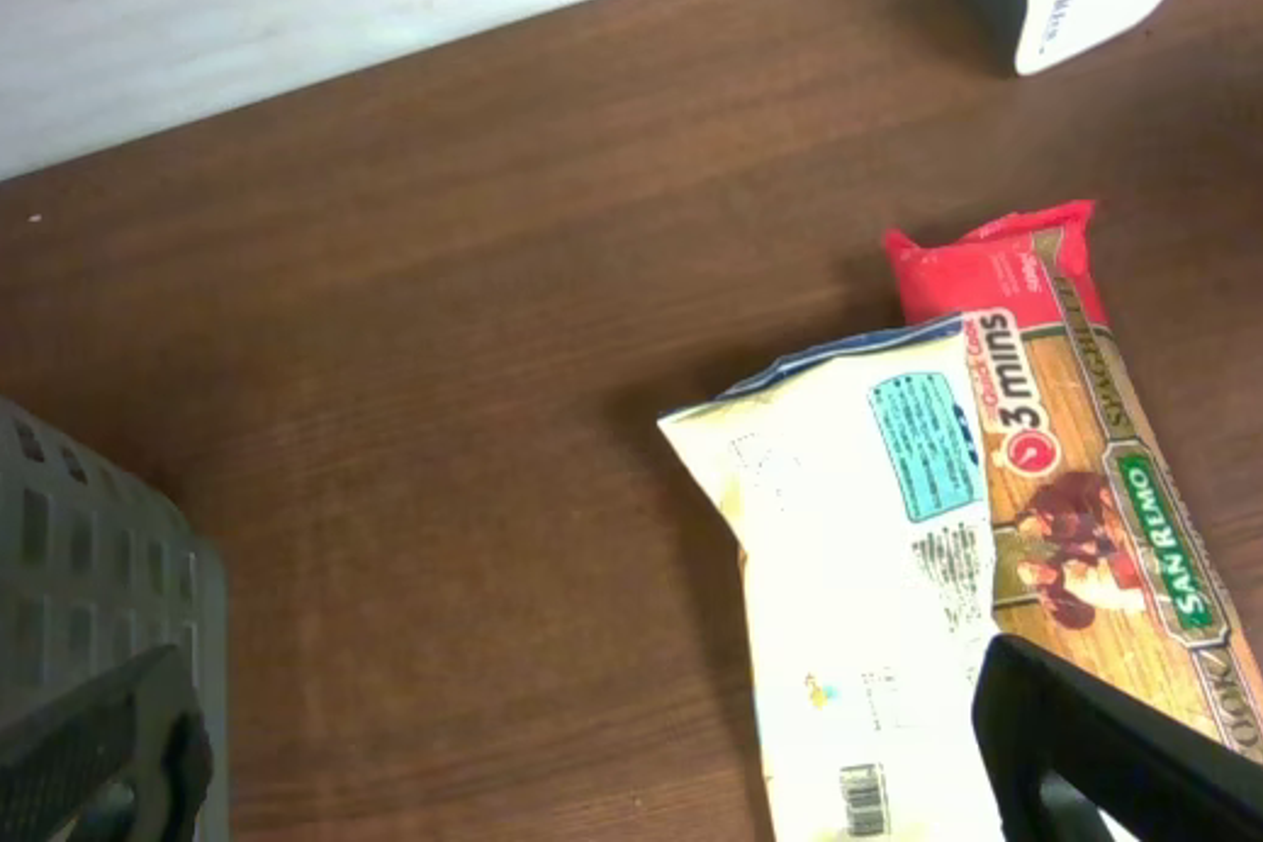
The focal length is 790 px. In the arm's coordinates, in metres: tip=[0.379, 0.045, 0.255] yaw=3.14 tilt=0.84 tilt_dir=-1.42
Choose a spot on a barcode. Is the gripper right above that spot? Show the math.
Barcode: at (862, 782)
Where the gripper would land: (689, 707)
Gap right in the picture ≈ 0.067 m
Gap up in the picture ≈ -0.028 m
Picture right, in the arm's axes = (cos(yaw), sin(yaw)) = (cos(3.14), sin(3.14)) = (-1.000, 0.002)
Picture up, in the arm's axes = (-sin(yaw), cos(yaw)) = (-0.002, -1.000)
Move = gap right * picture right + gap up * picture up = 0.067 * (-1.000, 0.002) + (-0.028) * (-0.002, -1.000) = (-0.067, 0.028) m
Target = tip + move = (0.379, 0.045) + (-0.067, 0.028) = (0.312, 0.073) m
Length of the move = sqrt((-0.067)^2 + 0.028^2) = 0.073 m
Lined up (within 0.02 m)? 0.073 >= 0.02, so no
